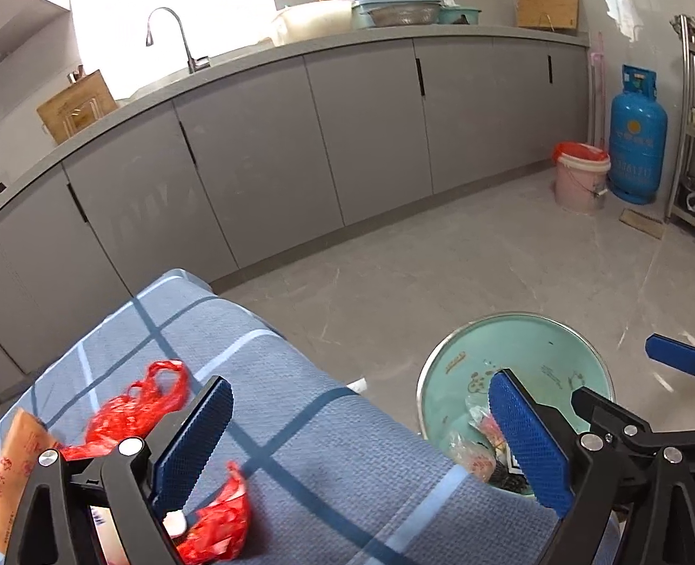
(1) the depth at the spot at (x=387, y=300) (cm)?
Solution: 102.8 cm
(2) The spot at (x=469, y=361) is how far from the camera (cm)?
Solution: 40.4 cm
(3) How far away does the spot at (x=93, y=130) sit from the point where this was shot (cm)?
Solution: 71.2 cm
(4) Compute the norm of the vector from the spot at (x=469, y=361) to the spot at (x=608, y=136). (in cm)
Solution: 184.5 cm
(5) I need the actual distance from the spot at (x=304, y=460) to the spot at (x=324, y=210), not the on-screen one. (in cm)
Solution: 107.0 cm
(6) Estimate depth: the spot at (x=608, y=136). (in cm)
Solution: 131.7 cm
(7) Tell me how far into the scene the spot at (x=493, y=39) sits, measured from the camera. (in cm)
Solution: 100.8 cm
